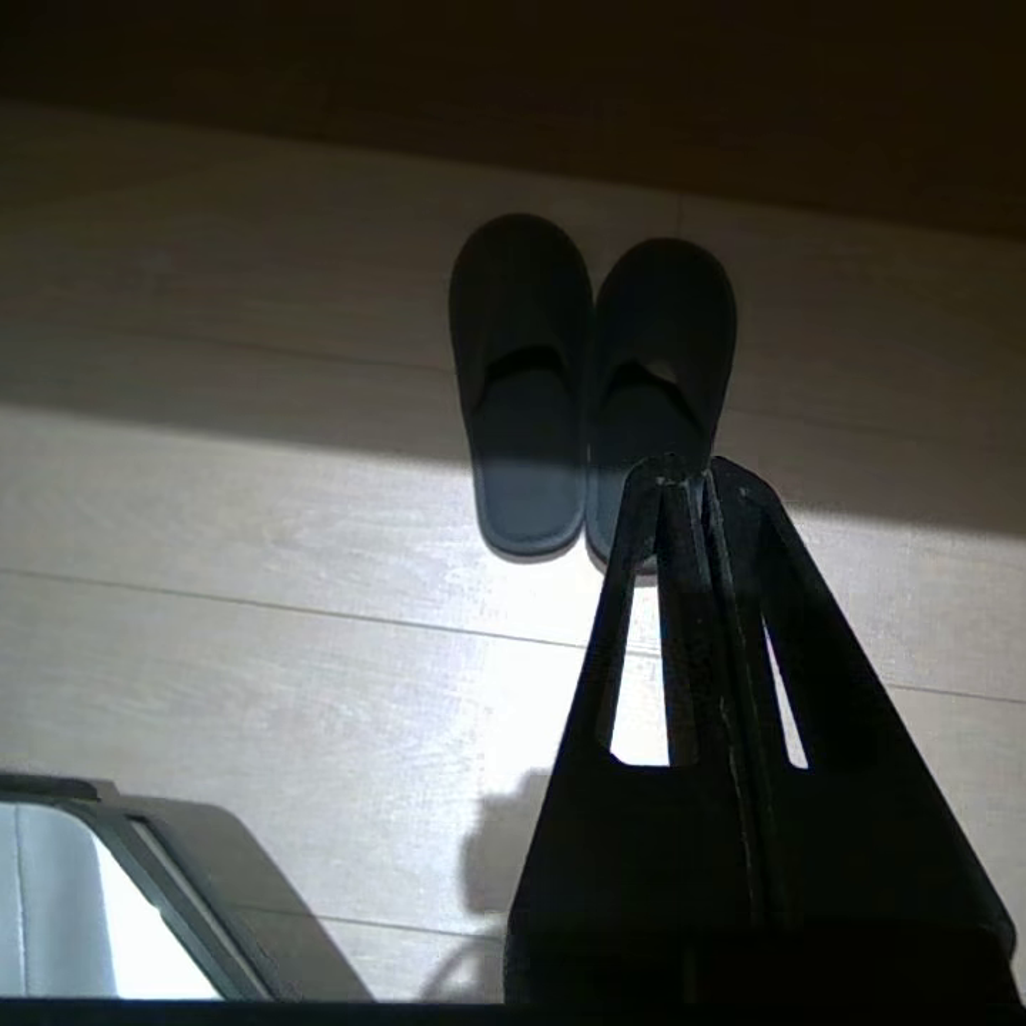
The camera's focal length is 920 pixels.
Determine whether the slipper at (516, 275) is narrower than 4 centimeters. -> No
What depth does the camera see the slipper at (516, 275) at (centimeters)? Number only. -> 68.3
